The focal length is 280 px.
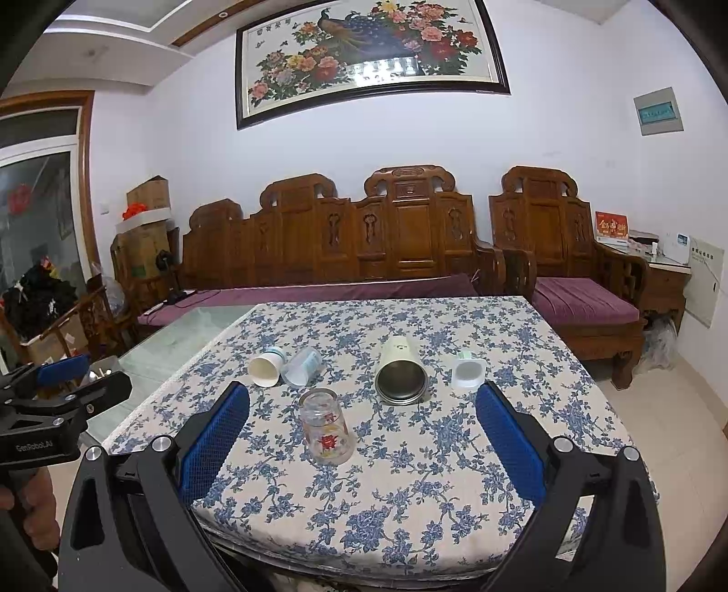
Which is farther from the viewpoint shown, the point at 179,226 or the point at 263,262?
the point at 179,226

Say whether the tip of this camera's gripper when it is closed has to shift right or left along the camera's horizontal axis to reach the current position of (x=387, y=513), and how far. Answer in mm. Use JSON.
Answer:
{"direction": "right", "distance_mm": 31}

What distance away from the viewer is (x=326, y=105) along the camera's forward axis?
1426 millimetres

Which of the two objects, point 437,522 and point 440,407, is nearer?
point 437,522

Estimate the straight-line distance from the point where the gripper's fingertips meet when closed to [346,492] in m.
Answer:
0.279

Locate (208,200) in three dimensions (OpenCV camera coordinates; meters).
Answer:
(-1.177, -0.812, 1.799)

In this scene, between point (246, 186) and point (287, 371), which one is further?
point (246, 186)

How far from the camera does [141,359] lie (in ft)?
2.302

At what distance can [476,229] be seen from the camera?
1.510 m

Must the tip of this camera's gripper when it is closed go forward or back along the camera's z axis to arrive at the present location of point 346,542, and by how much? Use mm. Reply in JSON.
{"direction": "forward", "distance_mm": 112}

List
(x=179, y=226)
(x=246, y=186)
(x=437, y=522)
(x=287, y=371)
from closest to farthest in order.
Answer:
1. (x=437, y=522)
2. (x=287, y=371)
3. (x=246, y=186)
4. (x=179, y=226)

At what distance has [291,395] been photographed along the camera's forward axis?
52.5 centimetres

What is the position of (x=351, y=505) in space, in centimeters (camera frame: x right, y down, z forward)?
(-1.4, 25.3, 29.3)

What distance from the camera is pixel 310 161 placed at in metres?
1.576

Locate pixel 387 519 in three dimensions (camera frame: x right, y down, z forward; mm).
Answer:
(31, 257, 268)

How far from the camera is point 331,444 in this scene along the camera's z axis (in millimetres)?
345

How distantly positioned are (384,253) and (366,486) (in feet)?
4.534

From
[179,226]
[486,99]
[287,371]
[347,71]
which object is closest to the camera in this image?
[287,371]

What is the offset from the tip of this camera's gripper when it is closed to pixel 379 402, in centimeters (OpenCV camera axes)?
(3.0, 13.5, 35.6)

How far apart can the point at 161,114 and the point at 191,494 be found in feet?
9.781

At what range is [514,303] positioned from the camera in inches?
32.44

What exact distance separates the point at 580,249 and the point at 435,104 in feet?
4.024

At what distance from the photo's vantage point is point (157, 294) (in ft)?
5.422

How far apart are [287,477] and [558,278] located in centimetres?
156.8

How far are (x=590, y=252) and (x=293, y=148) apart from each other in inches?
78.13

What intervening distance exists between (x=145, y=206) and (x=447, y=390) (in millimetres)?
2399

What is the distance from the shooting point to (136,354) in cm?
73.6
